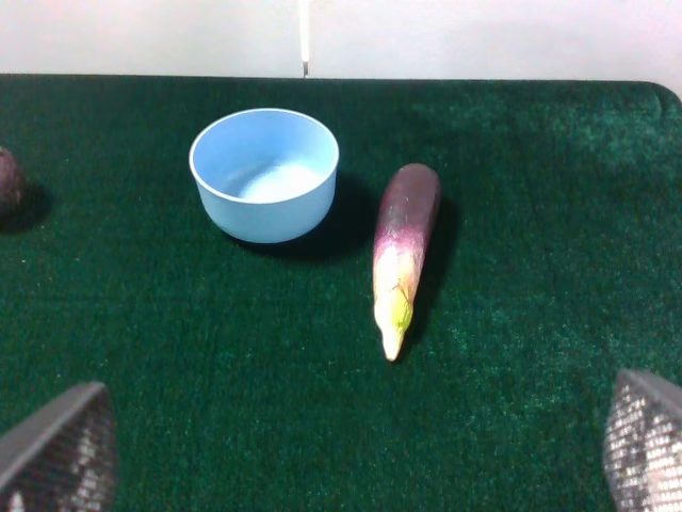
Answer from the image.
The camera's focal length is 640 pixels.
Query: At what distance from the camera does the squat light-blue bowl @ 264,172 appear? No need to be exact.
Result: I'd estimate 547mm.
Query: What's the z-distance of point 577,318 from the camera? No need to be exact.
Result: I'd estimate 449mm.
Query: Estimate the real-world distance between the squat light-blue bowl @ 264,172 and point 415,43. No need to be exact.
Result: I get 214mm.
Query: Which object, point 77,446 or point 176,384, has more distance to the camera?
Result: Point 176,384 is the farther one.
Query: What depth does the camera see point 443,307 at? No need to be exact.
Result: That's 456mm.
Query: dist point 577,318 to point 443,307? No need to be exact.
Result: I get 91mm.
